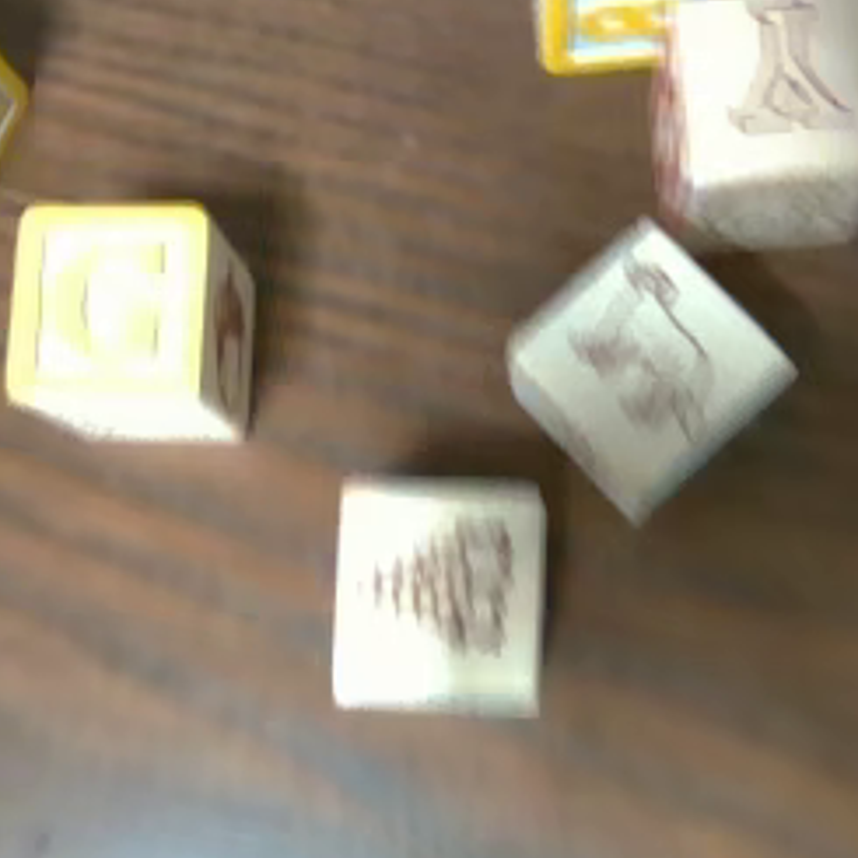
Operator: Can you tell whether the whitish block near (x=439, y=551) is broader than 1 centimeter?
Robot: yes
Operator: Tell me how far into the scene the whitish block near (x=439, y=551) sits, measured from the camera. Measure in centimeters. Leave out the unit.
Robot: 16.4
